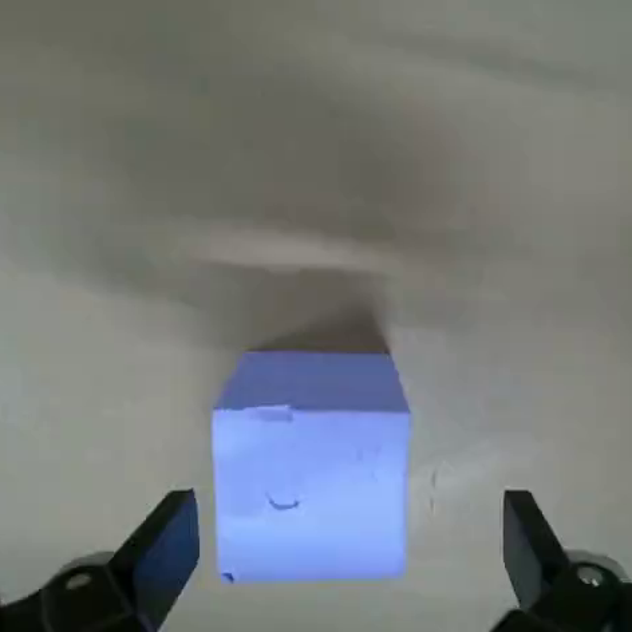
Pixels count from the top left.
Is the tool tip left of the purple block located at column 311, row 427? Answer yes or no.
No
